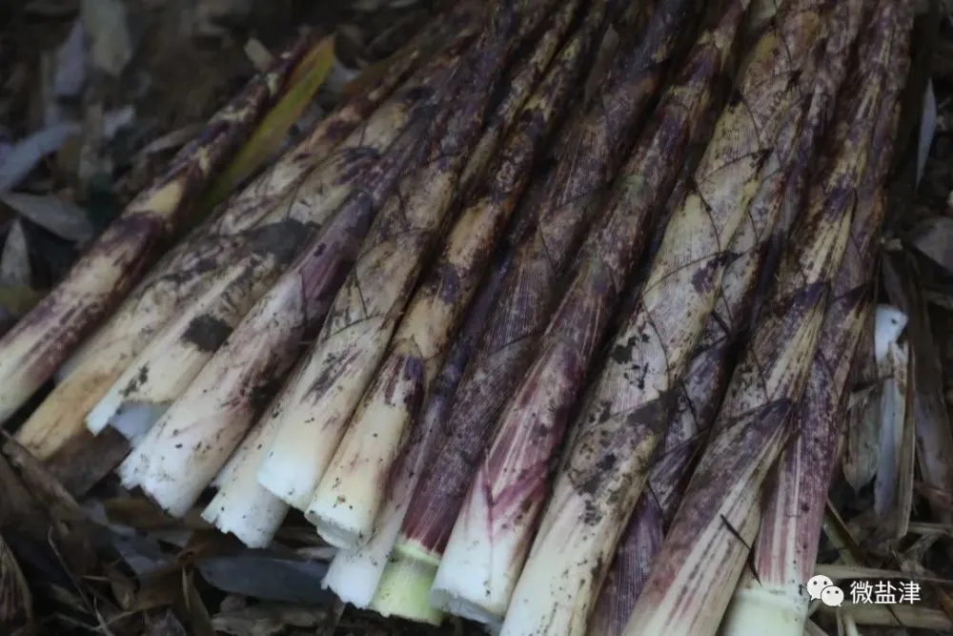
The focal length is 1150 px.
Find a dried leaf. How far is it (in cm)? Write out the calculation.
Location: (275, 122)
Edge pixels: (211, 206), (333, 38)
Size in the image = √((333 − 211)² + (206 − 38)²) = 208 px
Real size ≈ 15.0 cm
Distance from the camera = focal length × real size ÷ size in the image = 1150 × 15.0 ÷ 208 = 82.9 cm
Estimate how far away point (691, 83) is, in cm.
71.0
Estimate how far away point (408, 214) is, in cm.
69.9
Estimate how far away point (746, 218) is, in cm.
69.5
